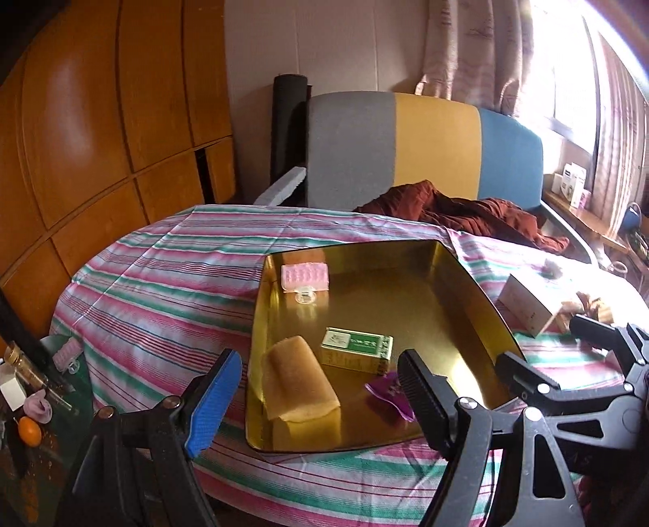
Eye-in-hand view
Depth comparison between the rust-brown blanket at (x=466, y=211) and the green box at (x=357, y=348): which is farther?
It's the rust-brown blanket.
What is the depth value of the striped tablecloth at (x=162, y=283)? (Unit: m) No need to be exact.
About 0.39 m.
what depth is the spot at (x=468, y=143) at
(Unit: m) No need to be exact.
About 0.76 m from the camera.
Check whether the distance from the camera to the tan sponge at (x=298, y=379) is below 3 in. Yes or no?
no
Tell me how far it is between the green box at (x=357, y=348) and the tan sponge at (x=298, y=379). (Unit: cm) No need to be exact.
Roughly 9 cm in a straight line.
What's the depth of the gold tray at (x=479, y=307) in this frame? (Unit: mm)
266 mm or so.
